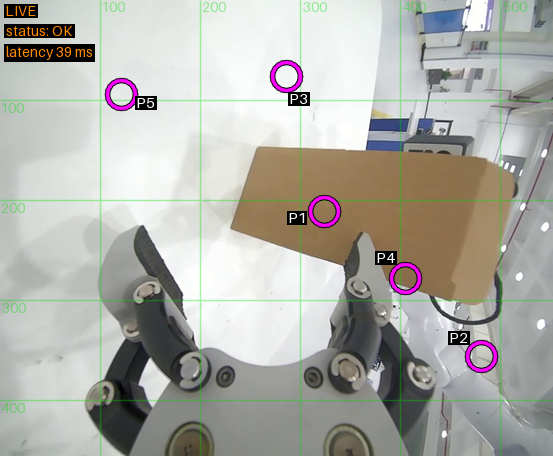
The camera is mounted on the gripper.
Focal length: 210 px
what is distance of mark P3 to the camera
0.20 meters
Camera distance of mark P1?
0.15 meters
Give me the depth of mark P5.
0.10 meters
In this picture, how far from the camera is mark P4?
0.12 meters
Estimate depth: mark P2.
4.96 meters
